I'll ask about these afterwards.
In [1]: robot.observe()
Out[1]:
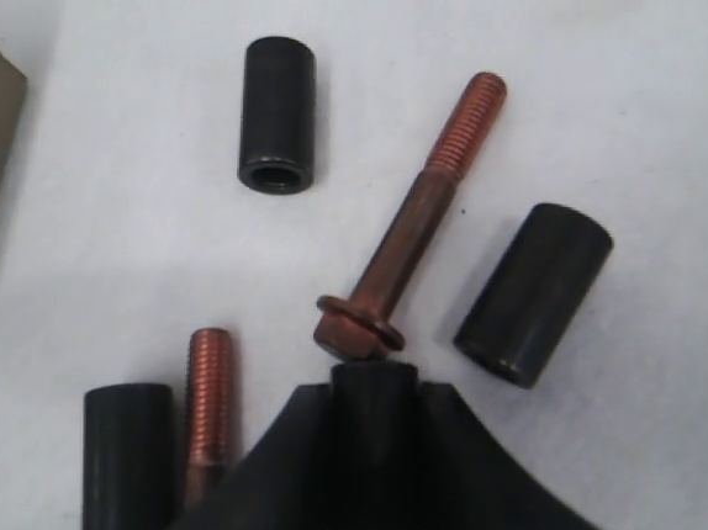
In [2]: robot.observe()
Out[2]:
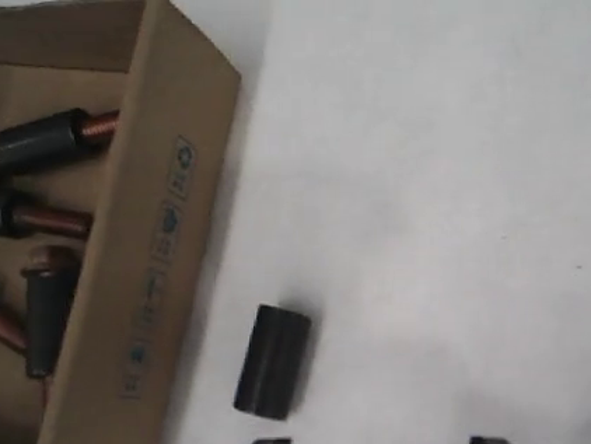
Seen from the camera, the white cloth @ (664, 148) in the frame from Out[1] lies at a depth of 13.0 cm.
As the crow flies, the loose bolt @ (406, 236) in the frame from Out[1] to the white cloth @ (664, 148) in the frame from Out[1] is 5.8 cm.
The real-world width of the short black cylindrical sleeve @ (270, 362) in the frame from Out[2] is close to 1.7 cm.
